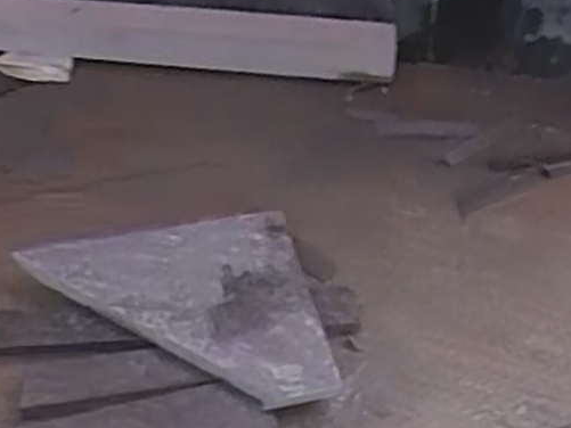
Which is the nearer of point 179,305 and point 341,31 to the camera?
point 179,305

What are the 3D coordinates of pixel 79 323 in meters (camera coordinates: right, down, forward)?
(-0.194, 0.104, 0.783)

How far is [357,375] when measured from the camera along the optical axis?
757mm

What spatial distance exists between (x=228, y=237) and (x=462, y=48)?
0.49 meters

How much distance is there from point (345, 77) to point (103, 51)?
0.33m

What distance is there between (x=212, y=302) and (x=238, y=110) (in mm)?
389

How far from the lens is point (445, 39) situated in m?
1.12

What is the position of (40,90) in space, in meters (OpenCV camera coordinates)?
(-0.330, -0.167, 1.116)

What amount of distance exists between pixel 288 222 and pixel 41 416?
306 mm

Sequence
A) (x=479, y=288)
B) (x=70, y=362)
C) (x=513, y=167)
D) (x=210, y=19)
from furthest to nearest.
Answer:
(x=210, y=19) → (x=513, y=167) → (x=479, y=288) → (x=70, y=362)

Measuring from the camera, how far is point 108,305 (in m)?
0.78

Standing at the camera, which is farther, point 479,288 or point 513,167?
point 513,167

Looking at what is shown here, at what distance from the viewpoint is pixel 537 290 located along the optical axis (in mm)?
831

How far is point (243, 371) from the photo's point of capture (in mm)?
720

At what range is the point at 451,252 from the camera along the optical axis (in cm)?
87.8

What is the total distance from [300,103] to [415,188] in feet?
0.78

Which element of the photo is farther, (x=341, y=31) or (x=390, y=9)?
(x=390, y=9)

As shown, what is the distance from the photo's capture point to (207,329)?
760 mm

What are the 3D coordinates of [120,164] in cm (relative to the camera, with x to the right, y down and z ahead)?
(-19.3, -5.8, 96.4)

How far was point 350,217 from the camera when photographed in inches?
36.03

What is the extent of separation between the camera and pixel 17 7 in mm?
1105

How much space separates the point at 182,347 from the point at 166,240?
0.13 metres

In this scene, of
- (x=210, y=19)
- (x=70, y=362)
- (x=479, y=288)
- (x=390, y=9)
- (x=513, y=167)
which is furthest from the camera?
(x=390, y=9)
